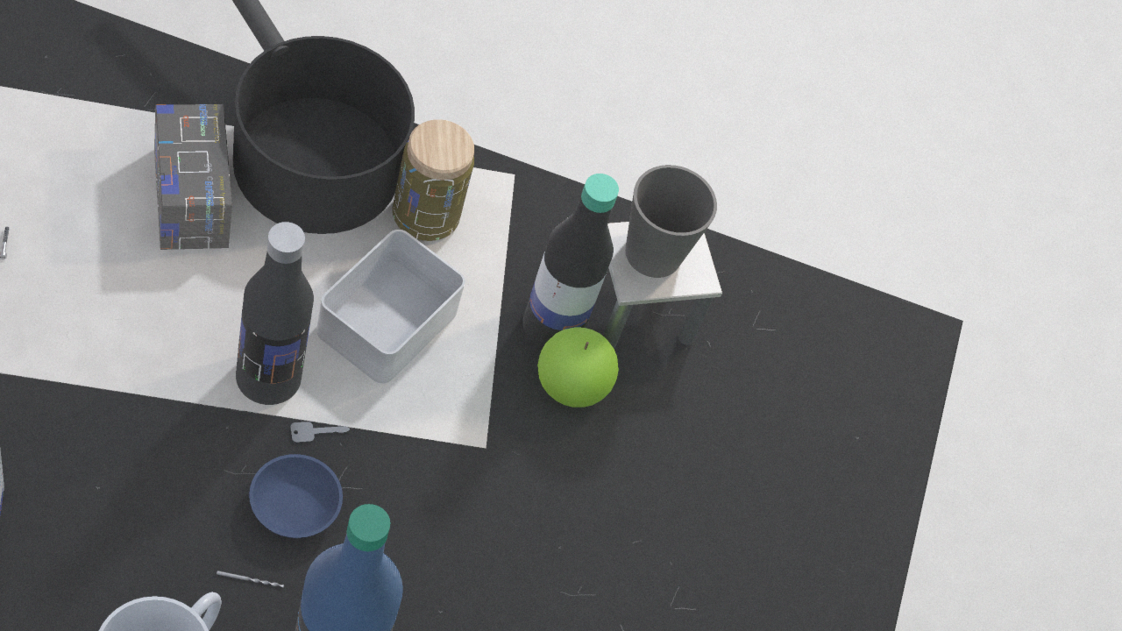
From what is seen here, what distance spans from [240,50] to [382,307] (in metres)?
1.244

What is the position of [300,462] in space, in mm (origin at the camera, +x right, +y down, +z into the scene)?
(-232, 131, 1781)

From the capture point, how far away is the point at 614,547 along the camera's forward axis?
181.5 centimetres

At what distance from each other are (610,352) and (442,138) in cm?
25.6

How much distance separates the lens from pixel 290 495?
5.831 feet

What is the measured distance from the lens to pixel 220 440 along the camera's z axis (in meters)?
1.798

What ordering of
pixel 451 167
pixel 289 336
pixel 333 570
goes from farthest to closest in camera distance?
pixel 451 167
pixel 289 336
pixel 333 570

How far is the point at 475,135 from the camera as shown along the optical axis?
303.3cm

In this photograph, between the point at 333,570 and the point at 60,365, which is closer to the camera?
the point at 333,570

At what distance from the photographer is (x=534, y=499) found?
71.86 inches

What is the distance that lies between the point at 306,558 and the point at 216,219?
335mm

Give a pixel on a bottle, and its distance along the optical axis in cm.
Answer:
(353, 580), 149.5 cm

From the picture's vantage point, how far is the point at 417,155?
1.857 meters

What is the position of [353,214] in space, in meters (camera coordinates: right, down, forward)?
(-0.199, -0.097, 1.918)

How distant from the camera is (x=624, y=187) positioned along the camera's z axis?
3035 millimetres

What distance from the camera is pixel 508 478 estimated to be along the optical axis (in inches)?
72.12

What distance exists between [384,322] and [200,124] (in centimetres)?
25.5

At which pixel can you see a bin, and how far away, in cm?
(389,306), 190.1 cm

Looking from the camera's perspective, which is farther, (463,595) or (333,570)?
(463,595)
